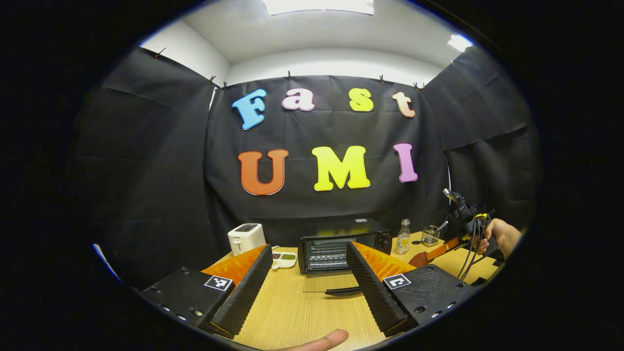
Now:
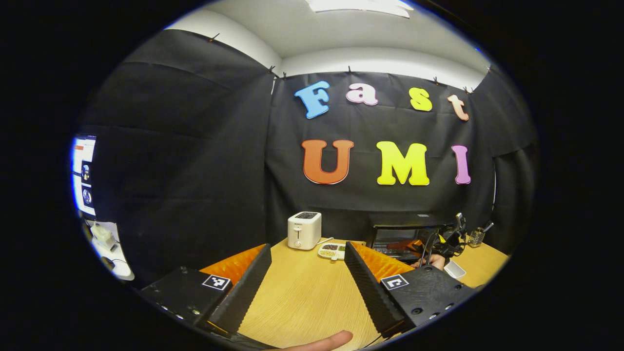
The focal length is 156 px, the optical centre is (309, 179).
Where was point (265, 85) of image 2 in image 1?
[205, 97]
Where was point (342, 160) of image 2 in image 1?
[278, 169]
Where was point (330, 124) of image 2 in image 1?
[266, 133]
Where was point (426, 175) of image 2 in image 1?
[366, 177]
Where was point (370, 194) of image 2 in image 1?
[309, 201]
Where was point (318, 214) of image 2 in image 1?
[258, 226]
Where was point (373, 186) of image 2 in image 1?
[311, 193]
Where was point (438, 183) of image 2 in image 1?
[380, 183]
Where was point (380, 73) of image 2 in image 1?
[321, 76]
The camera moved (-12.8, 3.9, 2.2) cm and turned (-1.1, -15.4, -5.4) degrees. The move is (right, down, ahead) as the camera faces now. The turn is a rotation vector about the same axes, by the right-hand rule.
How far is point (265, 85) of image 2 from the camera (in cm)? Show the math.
In image 1: (205, 97)
Lens distortion: too large to triangulate
Depth ~ 86.0 cm
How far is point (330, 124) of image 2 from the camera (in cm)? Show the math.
In image 1: (266, 133)
Lens distortion: too large to triangulate
Depth ~ 92.4 cm
